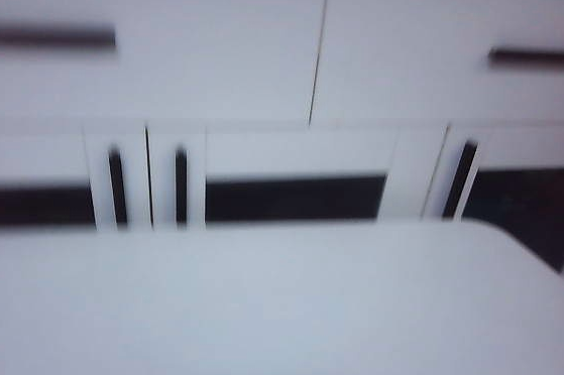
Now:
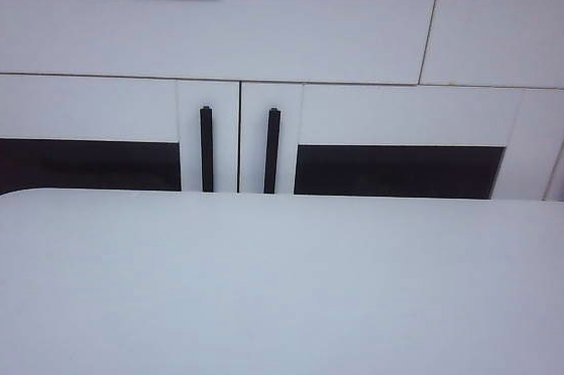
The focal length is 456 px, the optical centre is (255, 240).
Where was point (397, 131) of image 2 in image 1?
[294, 162]
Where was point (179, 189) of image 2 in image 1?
[93, 219]
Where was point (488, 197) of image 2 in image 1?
[377, 213]
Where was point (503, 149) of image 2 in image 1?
[386, 173]
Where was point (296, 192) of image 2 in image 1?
[207, 217]
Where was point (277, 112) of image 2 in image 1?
[184, 150]
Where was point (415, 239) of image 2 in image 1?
[306, 269]
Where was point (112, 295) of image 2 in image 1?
[30, 355]
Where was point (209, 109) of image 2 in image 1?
[117, 150]
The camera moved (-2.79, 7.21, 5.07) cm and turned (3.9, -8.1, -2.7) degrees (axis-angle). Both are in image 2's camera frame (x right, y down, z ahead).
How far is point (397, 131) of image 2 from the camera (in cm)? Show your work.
Match in image 1: (294, 162)
Lens distortion: small
Corrected for the turn = (294, 162) rotated by (-3.9, 8.1, 2.7) degrees = (362, 196)
Parallax in y = 196 - 131 = 65 px
Pixels from centre = 196 - 240 = -44 px
Depth = (focal length * move down - pixels from centre * move ahead) / parallax = (456 * 7.21 - (-44) * 5.07) / 65 = (3287.76 - (-223.08)) / 65 = 3510.84 / 65 = 54.0 cm
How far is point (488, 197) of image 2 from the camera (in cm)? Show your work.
Match in image 1: (377, 213)
Lens distortion: small
Corrected for the turn = (377, 213) rotated by (-3.9, 8.1, 2.7) degrees = (450, 251)
Parallax in y = 251 - 197 = 54 px
Pixels from centre = 251 - 240 = 11 px
Depth = (focal length * move down - pixels from centre * move ahead) / parallax = (456 * 7.21 - 11 * 5.07) / 54 = (3287.76 - 55.77) / 54 = 3231.99 / 54 = 59.9 cm
